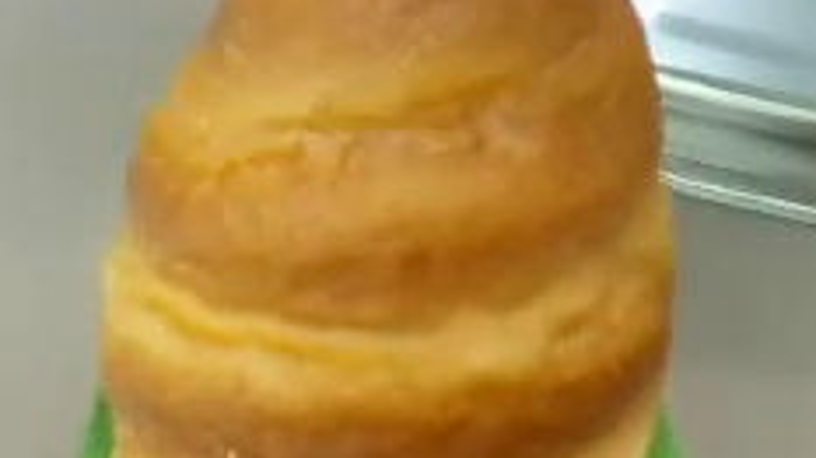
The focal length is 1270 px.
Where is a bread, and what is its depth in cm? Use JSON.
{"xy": [390, 263], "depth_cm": 10.4}
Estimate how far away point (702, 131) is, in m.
0.295
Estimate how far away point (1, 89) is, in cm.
30.9
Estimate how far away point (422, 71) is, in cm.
10.4
